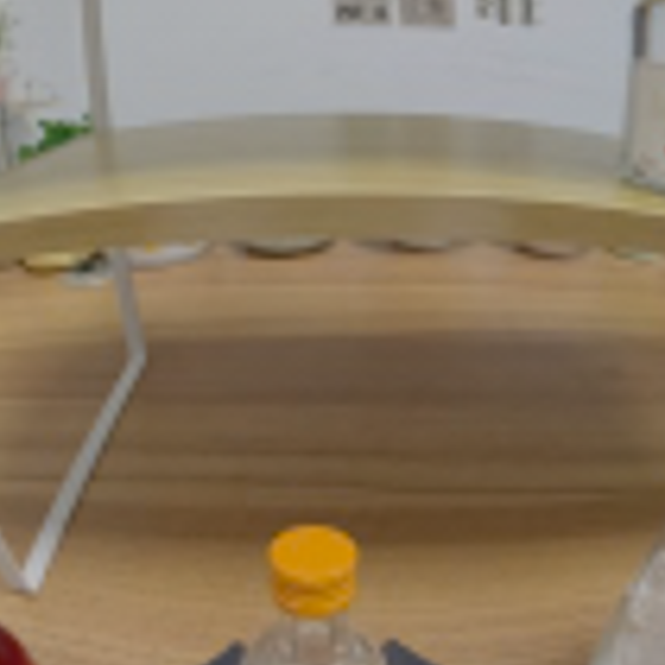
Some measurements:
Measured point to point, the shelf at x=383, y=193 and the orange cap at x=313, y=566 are 7.8 centimetres apart.
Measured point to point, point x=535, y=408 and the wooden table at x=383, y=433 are 9.7 centimetres apart.
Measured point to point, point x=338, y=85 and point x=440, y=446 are 172.3 centimetres apart.
